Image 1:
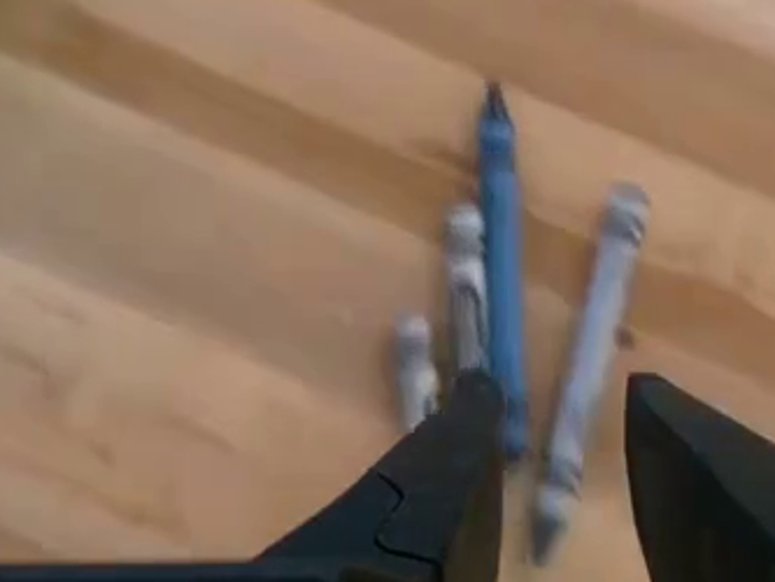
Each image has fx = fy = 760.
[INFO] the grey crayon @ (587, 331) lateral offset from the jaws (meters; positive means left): -0.010
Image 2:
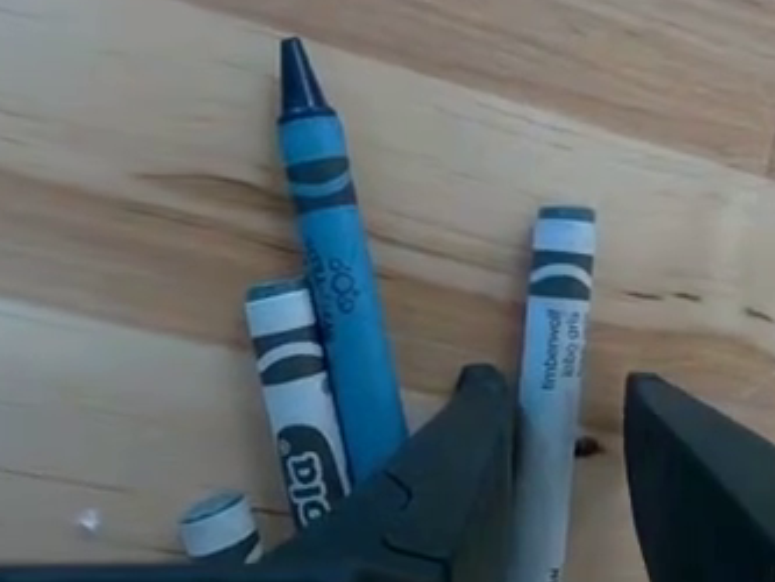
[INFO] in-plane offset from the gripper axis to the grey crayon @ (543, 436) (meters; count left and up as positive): [0.005, -0.004]
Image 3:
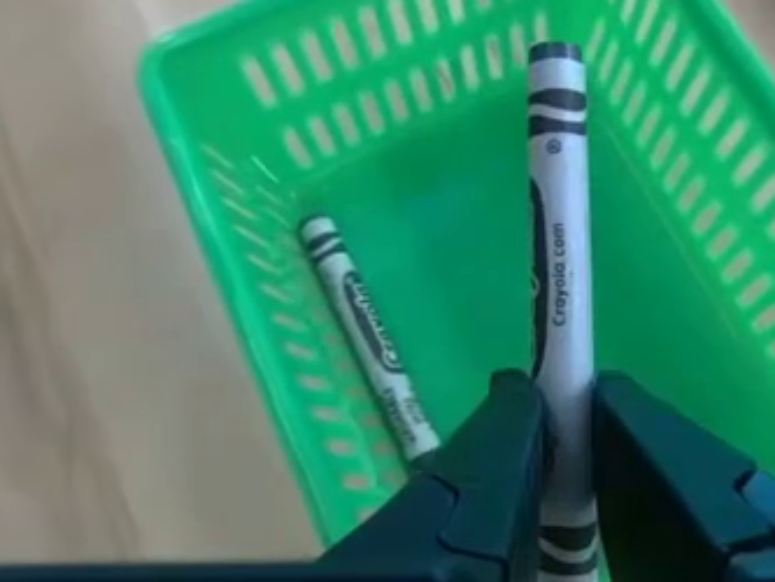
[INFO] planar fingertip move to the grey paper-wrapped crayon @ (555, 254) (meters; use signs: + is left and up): [0.003, 0.022]
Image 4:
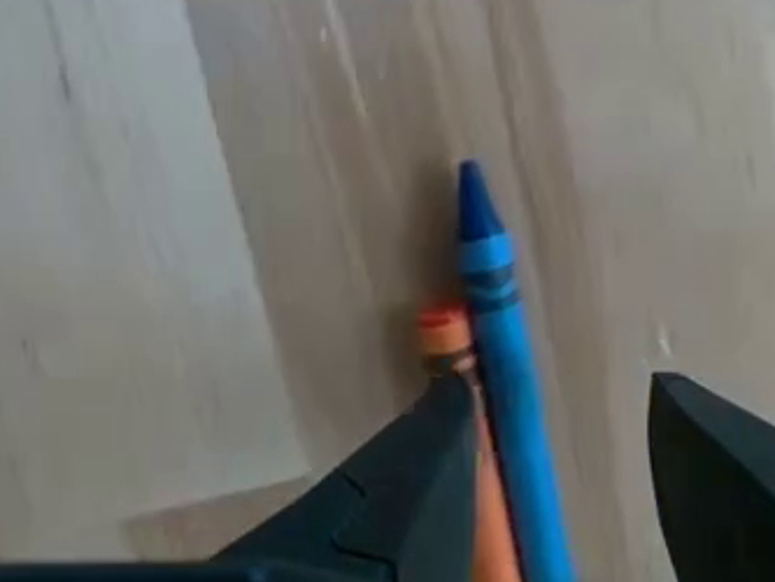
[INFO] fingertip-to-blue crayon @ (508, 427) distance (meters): 0.016
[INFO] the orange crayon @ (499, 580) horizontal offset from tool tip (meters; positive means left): 0.011
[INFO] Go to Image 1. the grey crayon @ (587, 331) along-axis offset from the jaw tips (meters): 0.072
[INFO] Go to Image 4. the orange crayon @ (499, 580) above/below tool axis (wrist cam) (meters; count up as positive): -0.037
